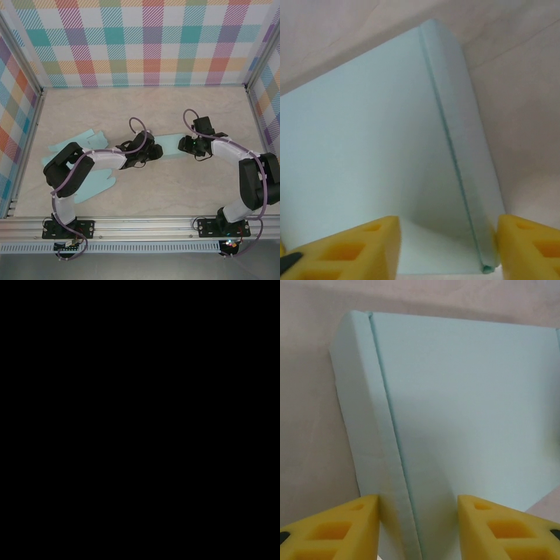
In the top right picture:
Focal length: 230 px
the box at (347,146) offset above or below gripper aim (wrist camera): Up 20 mm.
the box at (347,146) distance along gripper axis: 32 mm.
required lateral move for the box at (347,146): Left.
